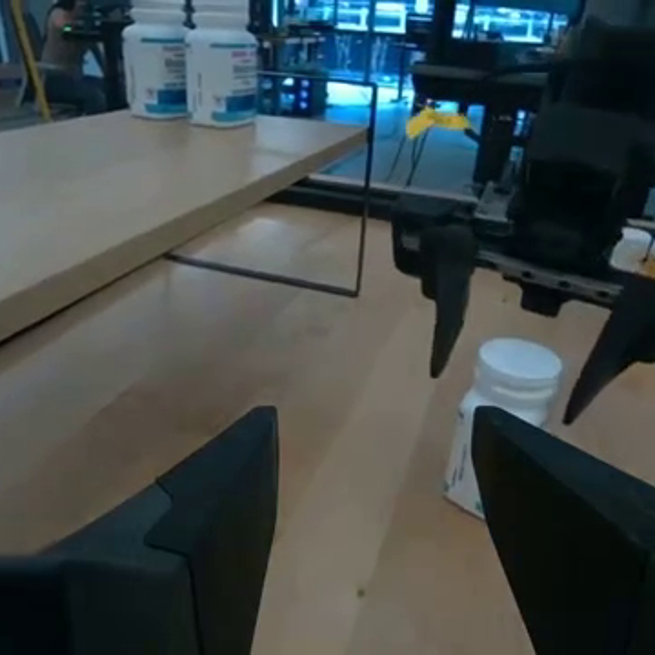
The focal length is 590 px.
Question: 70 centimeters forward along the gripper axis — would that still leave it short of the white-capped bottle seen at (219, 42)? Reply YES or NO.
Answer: NO

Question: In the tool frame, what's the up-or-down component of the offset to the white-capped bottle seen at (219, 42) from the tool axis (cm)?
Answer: 10.5 centimeters up

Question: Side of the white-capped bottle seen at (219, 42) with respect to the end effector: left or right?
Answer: left

